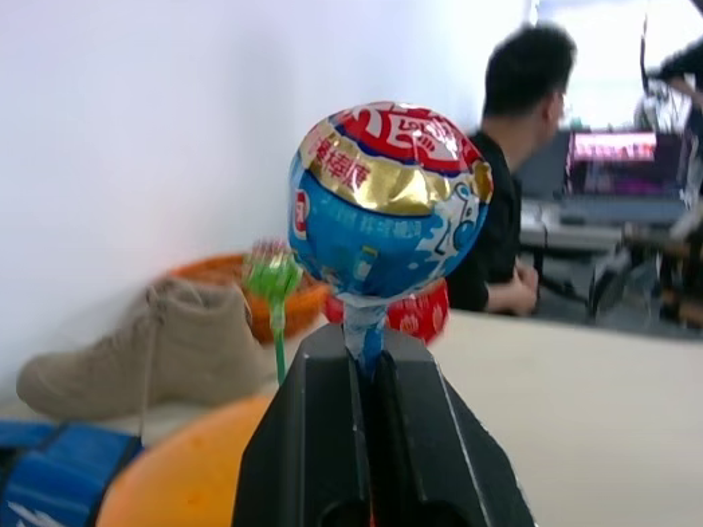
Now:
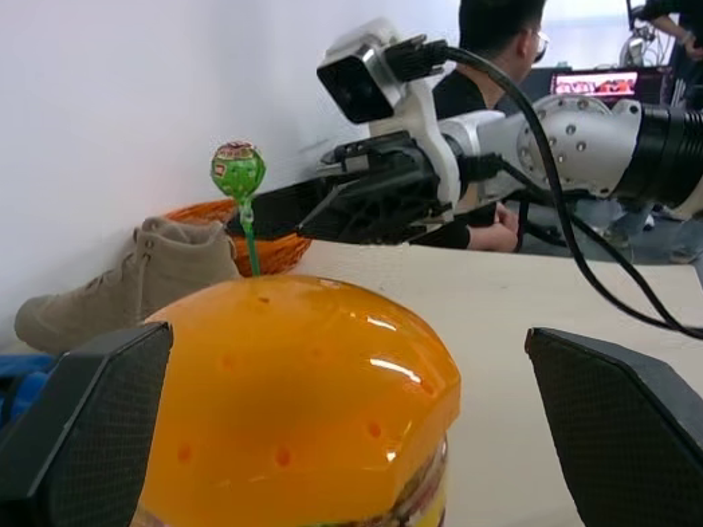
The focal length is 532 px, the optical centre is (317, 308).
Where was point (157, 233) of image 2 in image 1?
[171, 297]
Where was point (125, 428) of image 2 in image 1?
on the gripper
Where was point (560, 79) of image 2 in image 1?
[578, 139]
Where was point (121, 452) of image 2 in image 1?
on the gripper
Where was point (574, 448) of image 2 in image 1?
on the gripper
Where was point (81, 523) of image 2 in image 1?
on the gripper
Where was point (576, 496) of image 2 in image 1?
on the gripper
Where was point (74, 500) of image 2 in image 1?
on the gripper
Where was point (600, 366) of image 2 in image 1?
on the gripper
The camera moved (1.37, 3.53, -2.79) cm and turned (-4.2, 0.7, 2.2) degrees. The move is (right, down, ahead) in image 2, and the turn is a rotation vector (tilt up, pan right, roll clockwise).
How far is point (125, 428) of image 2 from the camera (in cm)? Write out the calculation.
In image 1: it moves with the camera, so can't triangulate
Estimated depth ≈ 7.7 cm
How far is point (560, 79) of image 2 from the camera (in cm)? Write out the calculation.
In image 1: (578, 139)
Lens distortion: small
Corrected for the turn = (578, 139) rotated by (4.2, -0.7, -2.2) degrees = (569, 86)
Parallax in x = 569 − 560 = 9 px, too small to triangulate
Estimated depth ≈ 154.2 cm
